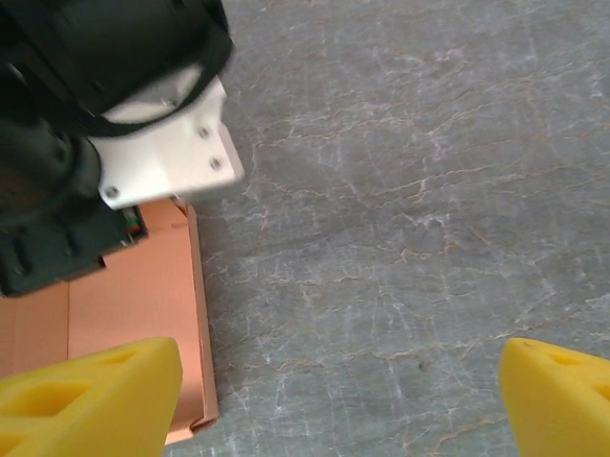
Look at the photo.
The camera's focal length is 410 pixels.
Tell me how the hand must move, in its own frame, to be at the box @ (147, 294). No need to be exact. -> You'd move 138 mm left, 115 mm down and 166 mm forward.
